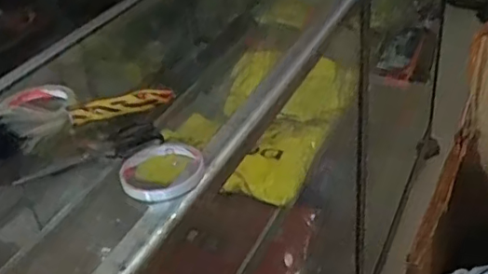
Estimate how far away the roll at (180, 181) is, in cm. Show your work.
Endpoints: (120, 183), (204, 163)
Actual size: about 8.7 cm
Size in pixels = sqrt((204 - 120)^2 + (183 - 163)^2) = 86 px
Focal length: about 590 px
Distance from the camera = focal length * actual size / size in pixels = 590 * 8.7 / 86 = 59.7 cm
